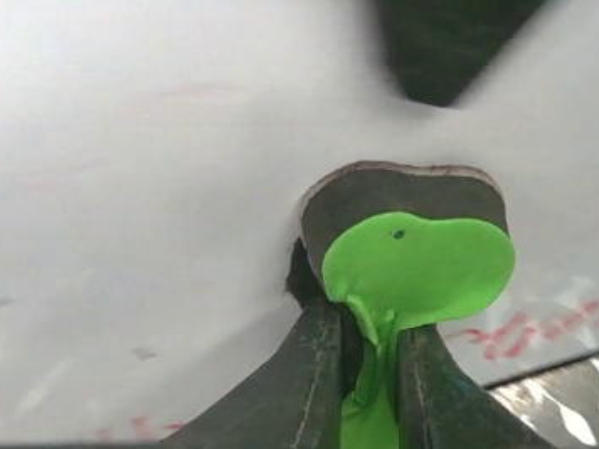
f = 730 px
How far is the spot at (495, 202) from where the picture was taken? No need to be exact. Tell me briefly.
Measured from the camera, the spot at (495, 202) is 5 inches away.
How far is the eraser at (411, 264) from where the picture was taken? No need to be exact. Tell me briefly.
Measured from the camera, the eraser at (411, 264) is 5 inches away.
How far is the spot at (219, 251) from where the picture was taken? No need to be exact. Tell me briefly.
Measured from the camera, the spot at (219, 251) is 5 inches away.
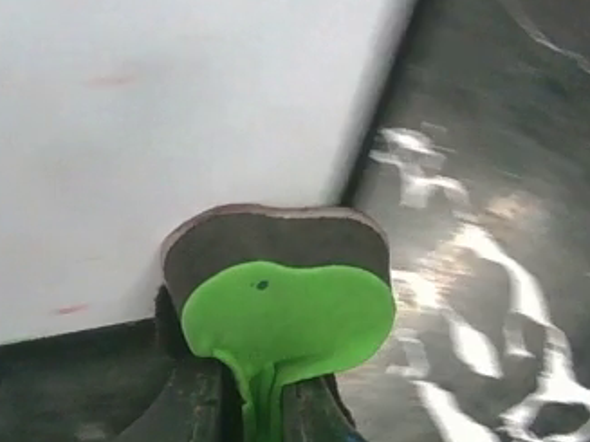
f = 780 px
How far is the green eraser at (287, 313) from where the picture was taken? No need to be exact. Tell me briefly.
Measured from the camera, the green eraser at (287, 313) is 5 inches away.
How far is the spot at (298, 168) from where the picture was taken? No need to be exact. Tell me briefly.
Measured from the camera, the spot at (298, 168) is 5 inches away.
How far is the spot at (71, 258) from where the picture was taken? No need to be exact. Tell me briefly.
Measured from the camera, the spot at (71, 258) is 5 inches away.
